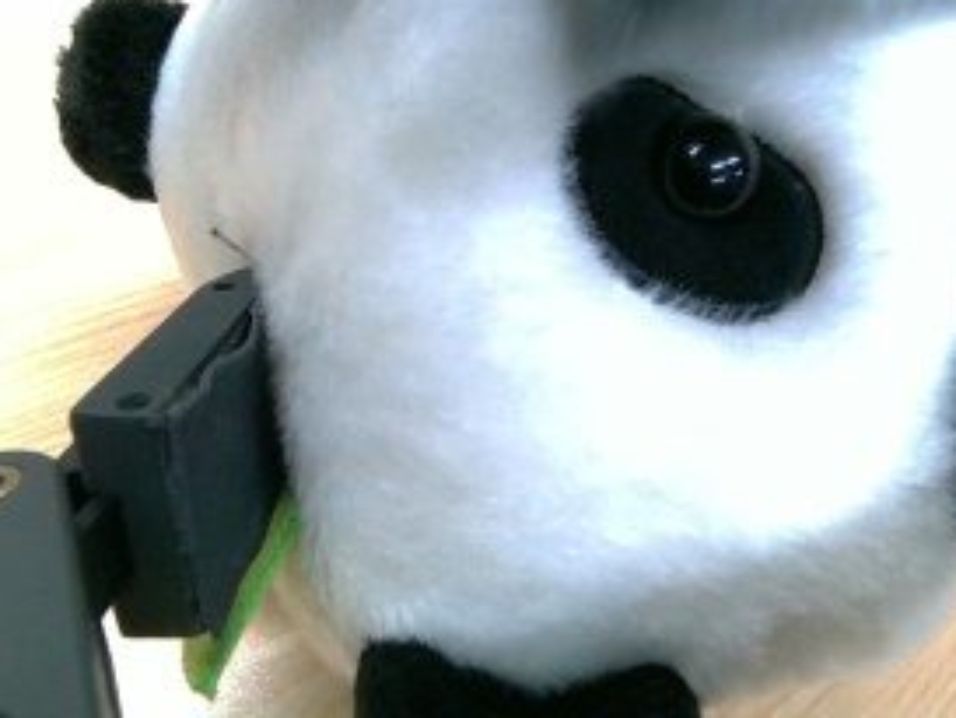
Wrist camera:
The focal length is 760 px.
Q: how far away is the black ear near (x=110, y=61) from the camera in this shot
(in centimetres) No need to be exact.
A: About 12 cm
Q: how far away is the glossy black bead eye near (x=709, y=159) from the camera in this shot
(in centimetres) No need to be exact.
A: About 8 cm
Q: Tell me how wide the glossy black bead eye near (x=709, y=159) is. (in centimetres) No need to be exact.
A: About 1 cm
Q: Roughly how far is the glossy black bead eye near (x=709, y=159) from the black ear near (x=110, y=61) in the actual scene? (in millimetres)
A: About 99 mm
